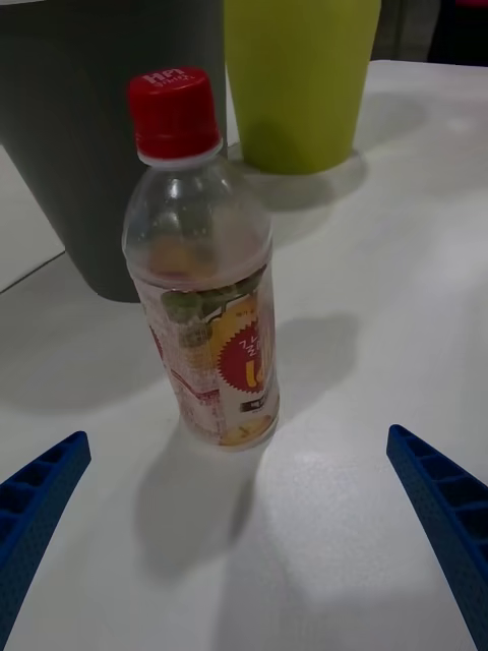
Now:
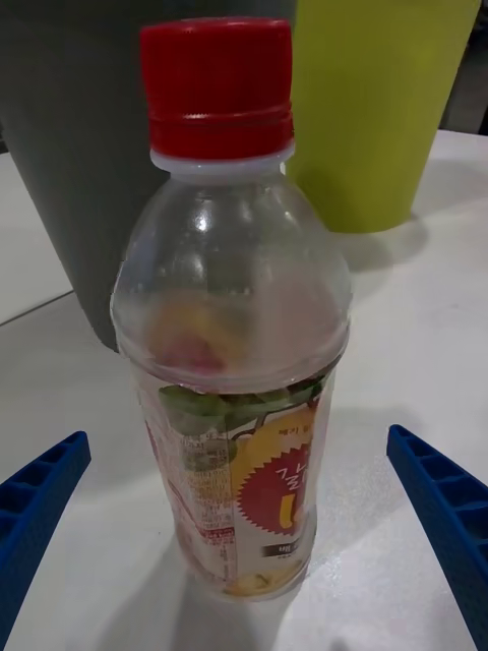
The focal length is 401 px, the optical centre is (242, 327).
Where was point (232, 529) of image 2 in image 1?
[217, 391]
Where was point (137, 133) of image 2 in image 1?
[108, 117]
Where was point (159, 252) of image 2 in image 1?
[151, 213]
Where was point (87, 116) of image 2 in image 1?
[66, 107]
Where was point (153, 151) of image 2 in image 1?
[139, 153]
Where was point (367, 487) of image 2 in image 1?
[317, 371]
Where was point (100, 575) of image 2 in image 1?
[131, 451]
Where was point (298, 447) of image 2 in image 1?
[249, 324]
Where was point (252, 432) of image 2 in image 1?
[220, 316]
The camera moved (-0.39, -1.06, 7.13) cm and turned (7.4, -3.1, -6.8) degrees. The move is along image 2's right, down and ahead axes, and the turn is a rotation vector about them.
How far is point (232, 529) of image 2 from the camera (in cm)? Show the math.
In image 1: (217, 391)
Lens distortion: small
Without the rotation = (217, 391) rotated by (-7.4, 3.1, 6.8) degrees = (228, 443)
Disparity in y = 443 - 529 = -86 px
Pixels from centre = 443 - 327 = 116 px
Depth = (focal length * move down - pixels from centre * move ahead) / disparity = (401 * (-1.06) - 116 * 7.13) / (-86) = (-425.06 - 827.08) / (-86) = -1252.14 / (-86) = 14.6 cm
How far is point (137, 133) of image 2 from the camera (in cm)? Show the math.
In image 1: (108, 117)
Lens distortion: small
Without the rotation = (108, 117) rotated by (-7.4, 3.1, 6.8) degrees = (159, 170)
Disparity in y = 170 - 133 = 37 px
Pixels from centre = 170 - 327 = -157 px
Depth = (focal length * move down - pixels from centre * move ahead) / disparity = (401 * (-1.06) - (-157) * 7.13) / 37 = (-425.06 - (-1119.41)) / 37 = 694.35 / 37 = 18.8 cm
